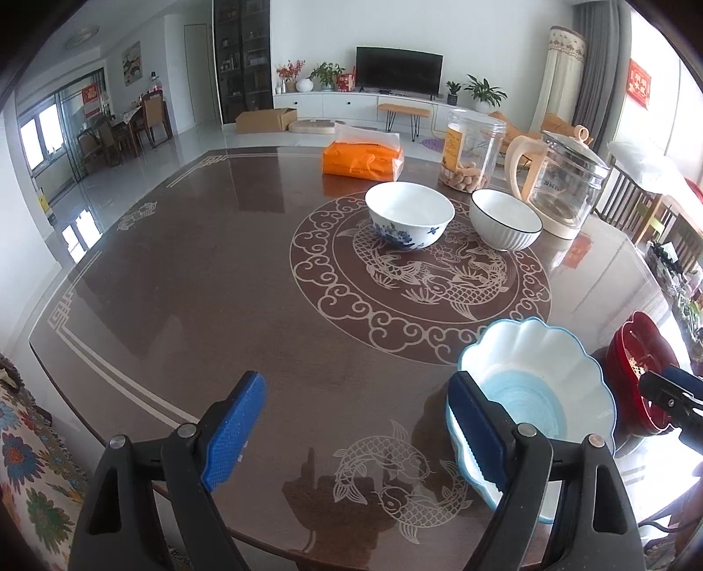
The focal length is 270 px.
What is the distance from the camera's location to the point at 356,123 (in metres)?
2.374

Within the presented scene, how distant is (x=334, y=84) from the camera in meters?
2.136

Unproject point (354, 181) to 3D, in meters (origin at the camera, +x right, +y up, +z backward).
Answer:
(-0.002, 0.222, -0.463)

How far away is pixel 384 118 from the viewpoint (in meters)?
2.275

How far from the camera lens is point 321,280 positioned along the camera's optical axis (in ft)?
0.984

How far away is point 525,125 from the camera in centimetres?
192.2

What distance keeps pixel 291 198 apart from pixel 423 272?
0.831ft

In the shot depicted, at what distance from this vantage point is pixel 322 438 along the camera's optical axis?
194 mm

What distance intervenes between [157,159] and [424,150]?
3062 mm

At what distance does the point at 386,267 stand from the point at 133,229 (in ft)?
1.575

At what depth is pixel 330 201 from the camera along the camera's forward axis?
1.350 feet

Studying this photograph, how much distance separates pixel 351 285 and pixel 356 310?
3.5cm

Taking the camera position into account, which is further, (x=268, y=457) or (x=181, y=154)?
(x=181, y=154)

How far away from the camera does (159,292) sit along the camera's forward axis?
28.1 centimetres

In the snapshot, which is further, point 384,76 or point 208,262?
point 384,76

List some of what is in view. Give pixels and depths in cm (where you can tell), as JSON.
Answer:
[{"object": "clear snack jar", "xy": [470, 149]}, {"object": "scalloped bowl", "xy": [527, 374], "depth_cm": 21.8}, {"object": "brown table", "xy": [198, 286], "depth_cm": 29.0}, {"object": "orange tissue pack", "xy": [363, 160], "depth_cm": 44.5}]

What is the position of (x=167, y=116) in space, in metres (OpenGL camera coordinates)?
(-2.818, 2.779, -2.565)

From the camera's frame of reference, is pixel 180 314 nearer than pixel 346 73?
Yes
